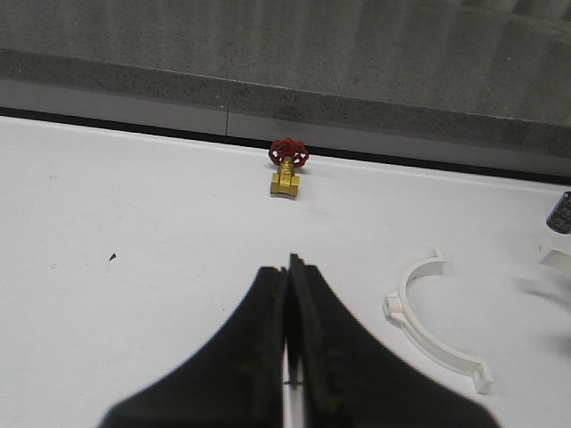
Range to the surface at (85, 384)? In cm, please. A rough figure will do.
33 centimeters

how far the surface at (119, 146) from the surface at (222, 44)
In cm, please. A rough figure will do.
21 centimeters

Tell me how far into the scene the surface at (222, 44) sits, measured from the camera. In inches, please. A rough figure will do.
25 inches

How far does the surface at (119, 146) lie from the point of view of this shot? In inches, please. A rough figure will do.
22 inches

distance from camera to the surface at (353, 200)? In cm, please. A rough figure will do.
55 centimeters

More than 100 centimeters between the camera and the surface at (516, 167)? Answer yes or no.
no

